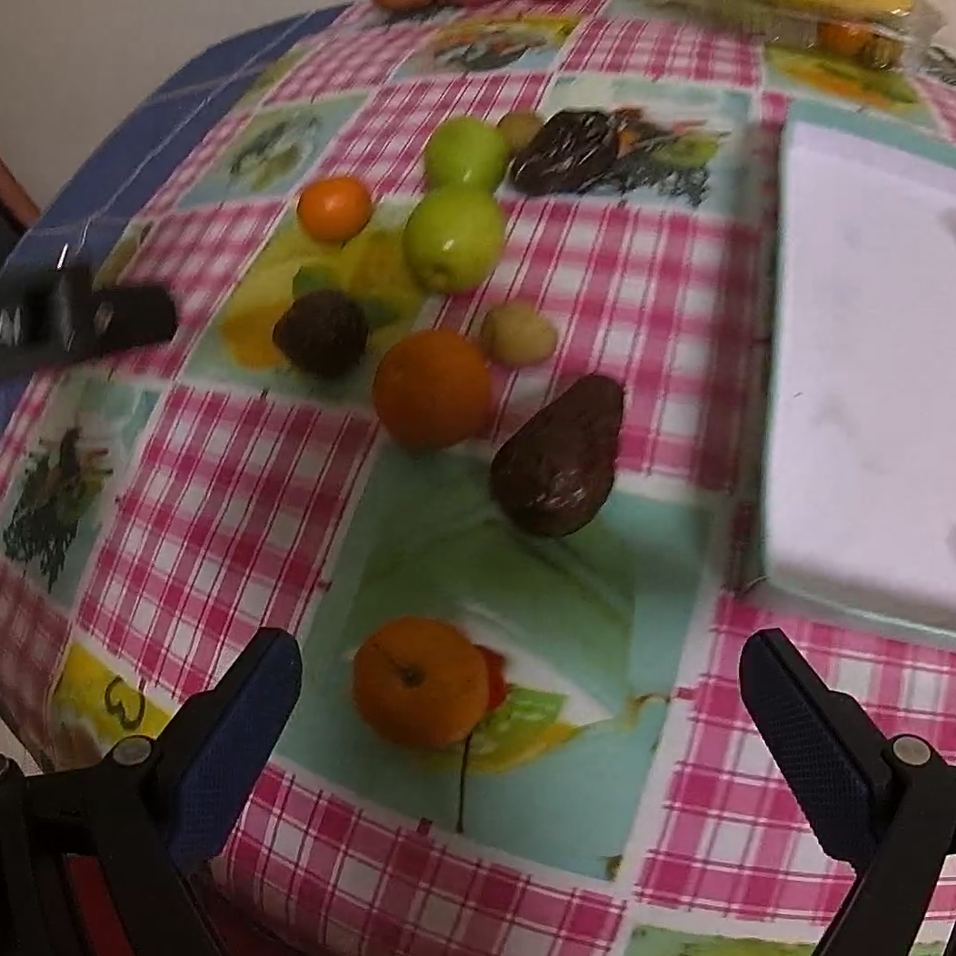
Side to side, the width of the dark avocado located at (561, 456) is about 3.0 cm.
In terms of distance to the camera, between the small yellowish fruit located at (517, 336) and the orange located at (422, 695) the larger belongs to the small yellowish fruit.
